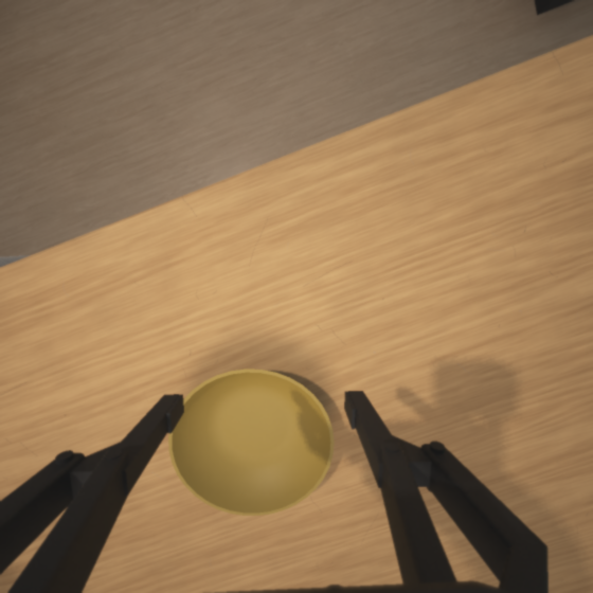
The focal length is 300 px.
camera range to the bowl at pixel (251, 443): 29 cm
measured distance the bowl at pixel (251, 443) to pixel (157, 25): 129 cm
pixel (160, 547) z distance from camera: 32 cm
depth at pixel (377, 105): 102 cm
